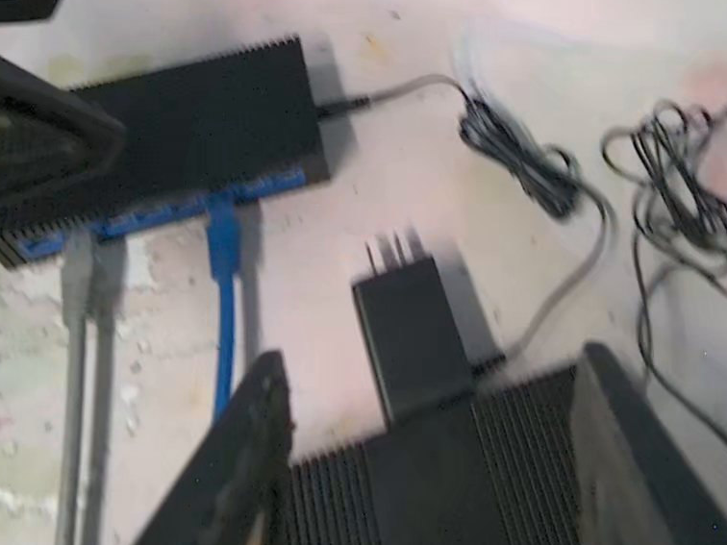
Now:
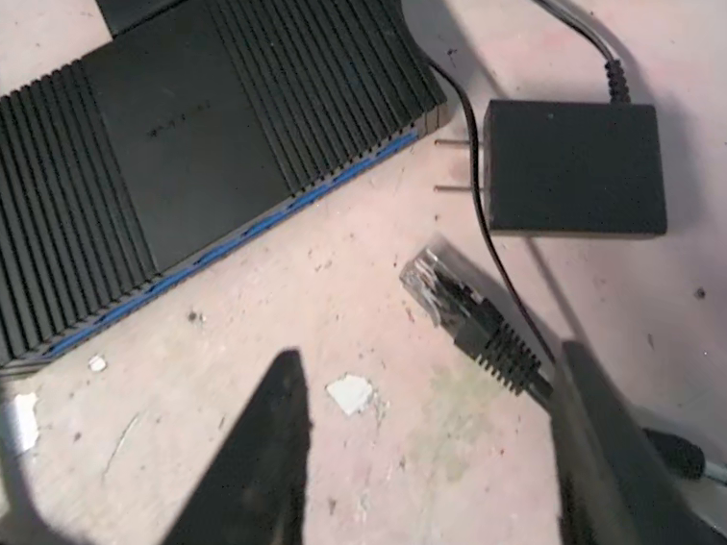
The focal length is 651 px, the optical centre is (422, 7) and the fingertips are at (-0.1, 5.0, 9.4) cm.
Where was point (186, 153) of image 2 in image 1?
out of view
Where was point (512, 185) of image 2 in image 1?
out of view
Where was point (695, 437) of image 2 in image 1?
out of view
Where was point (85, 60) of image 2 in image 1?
[365, 450]
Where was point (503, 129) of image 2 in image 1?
out of view
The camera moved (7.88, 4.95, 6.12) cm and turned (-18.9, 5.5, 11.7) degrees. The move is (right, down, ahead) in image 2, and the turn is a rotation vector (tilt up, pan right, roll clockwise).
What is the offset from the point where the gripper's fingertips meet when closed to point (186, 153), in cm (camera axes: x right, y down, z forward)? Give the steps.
In image 1: out of view, so can't triangulate
Depth ≈ 18.3 cm
Right of the camera ≈ -6.7 cm
Down from the camera ≈ 3.8 cm
From the fingertips = (right, down, depth) − fingertips = (-6.7, 3.8, 18.3) − (-0.1, 5.0, 9.4) = (-6.6, -1.2, 8.9) cm
Between the fingers? no
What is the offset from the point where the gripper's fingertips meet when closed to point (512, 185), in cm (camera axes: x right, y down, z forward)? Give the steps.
In image 1: out of view, so can't triangulate
Depth ≈ 18.2 cm
Right of the camera ≈ 2.5 cm
Down from the camera ≈ 4.6 cm
From the fingertips = (right, down, depth) − fingertips = (2.5, 4.6, 18.2) − (-0.1, 5.0, 9.4) = (2.6, -0.4, 8.8) cm
Between the fingers? no
